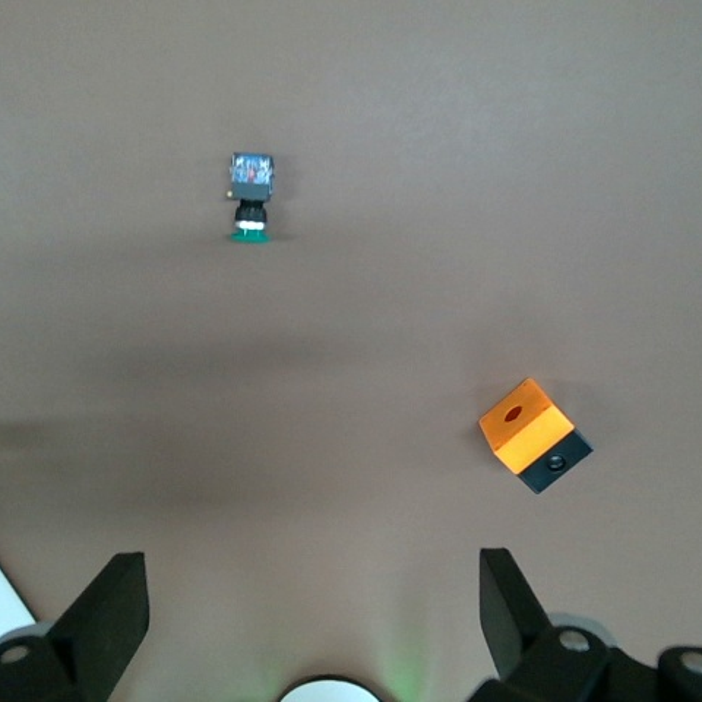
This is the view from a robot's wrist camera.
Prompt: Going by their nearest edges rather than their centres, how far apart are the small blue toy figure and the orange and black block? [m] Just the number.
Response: 0.279

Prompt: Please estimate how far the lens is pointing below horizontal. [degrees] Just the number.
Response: 72

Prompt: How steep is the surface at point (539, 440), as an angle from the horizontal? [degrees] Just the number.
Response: 5

